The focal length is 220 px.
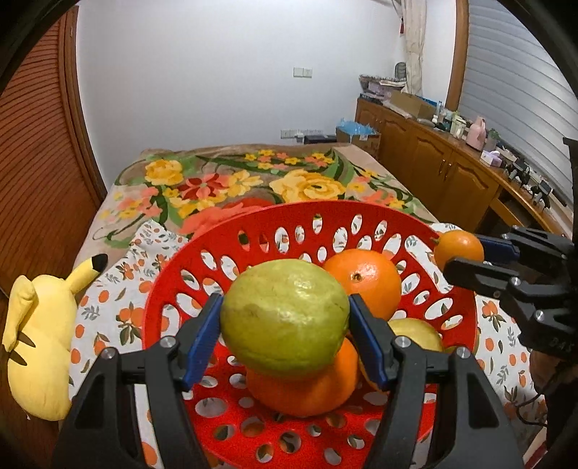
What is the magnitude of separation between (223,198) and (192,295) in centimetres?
73.5

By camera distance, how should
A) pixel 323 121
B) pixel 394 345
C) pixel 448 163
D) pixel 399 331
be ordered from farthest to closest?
pixel 323 121 > pixel 448 163 > pixel 399 331 > pixel 394 345

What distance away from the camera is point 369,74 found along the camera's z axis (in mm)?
1606

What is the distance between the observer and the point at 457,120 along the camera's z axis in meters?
1.076

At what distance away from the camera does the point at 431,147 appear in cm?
117.7

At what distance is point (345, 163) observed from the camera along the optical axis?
1109 mm

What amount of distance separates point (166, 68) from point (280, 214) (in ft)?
6.180

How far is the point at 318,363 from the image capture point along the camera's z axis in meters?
0.085

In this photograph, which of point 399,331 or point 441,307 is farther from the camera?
point 441,307

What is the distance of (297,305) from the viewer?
0.282 ft

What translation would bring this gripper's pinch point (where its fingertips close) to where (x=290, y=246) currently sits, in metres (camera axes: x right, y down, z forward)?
(0.004, -0.028, 0.107)

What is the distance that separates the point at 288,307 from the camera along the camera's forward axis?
0.279 feet

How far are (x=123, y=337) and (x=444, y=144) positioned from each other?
1.667 meters

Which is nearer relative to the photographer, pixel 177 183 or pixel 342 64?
pixel 177 183

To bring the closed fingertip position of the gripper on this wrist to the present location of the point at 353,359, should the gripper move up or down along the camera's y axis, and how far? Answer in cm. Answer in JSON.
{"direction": "down", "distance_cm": 5.0}

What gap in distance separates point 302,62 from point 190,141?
1206mm

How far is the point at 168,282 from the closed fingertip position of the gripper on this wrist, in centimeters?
8.7

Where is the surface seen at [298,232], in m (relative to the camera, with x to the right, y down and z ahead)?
(0.013, -0.008, 0.241)

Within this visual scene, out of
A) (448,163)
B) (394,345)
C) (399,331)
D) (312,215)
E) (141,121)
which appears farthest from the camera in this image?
(141,121)

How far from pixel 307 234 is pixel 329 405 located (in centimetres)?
16.8

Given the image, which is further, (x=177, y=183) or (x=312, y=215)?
(x=177, y=183)

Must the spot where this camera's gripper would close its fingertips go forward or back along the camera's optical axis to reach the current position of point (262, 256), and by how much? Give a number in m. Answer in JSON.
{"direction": "forward", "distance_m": 0.095}

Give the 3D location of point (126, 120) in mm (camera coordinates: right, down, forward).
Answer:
(-1378, -1029, 1331)

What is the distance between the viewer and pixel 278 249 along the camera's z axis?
23.3 centimetres

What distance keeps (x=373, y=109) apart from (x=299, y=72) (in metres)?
0.731

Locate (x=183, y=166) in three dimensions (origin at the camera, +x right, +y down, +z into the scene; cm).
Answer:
(-51.5, -36.7, 98.0)

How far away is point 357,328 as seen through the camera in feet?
0.312
